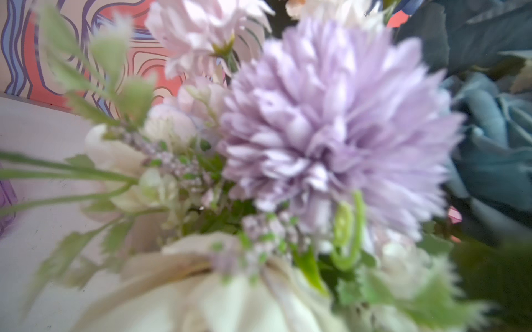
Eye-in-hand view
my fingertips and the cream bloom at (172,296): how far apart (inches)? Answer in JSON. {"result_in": 2.1}
